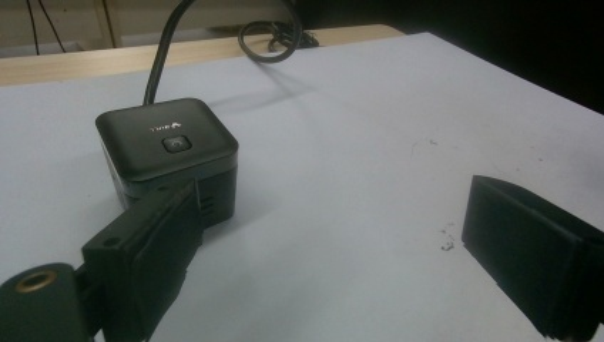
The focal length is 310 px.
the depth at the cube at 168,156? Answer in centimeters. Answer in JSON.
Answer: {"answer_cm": 15.1}
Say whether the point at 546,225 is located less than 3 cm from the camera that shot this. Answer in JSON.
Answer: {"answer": false}
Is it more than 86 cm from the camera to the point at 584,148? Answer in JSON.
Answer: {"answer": false}
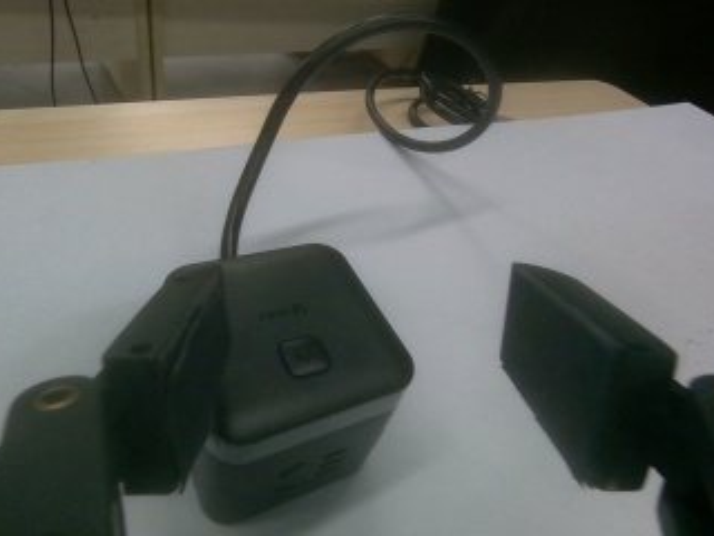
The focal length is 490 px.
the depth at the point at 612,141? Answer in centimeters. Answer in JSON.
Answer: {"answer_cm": 43.2}
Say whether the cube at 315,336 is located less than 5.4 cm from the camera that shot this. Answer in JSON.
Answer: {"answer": false}
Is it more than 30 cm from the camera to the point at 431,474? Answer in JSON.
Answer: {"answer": false}
